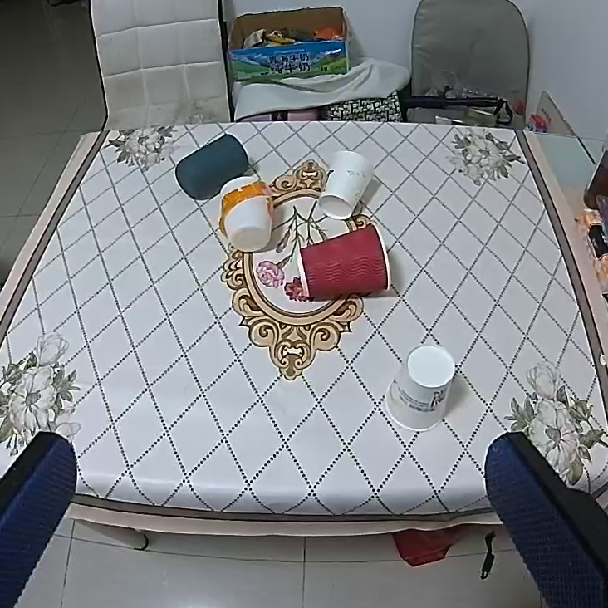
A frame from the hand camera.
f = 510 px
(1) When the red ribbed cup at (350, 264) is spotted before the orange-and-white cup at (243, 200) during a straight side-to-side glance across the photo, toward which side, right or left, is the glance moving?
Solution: left
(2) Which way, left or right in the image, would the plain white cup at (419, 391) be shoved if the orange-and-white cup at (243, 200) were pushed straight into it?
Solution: right
